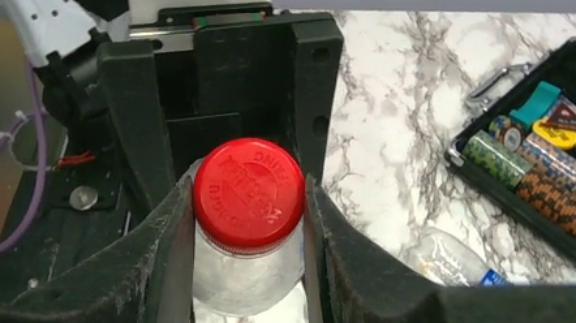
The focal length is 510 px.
the red cap @ (249, 197) observed depth (cm) ... 13.7
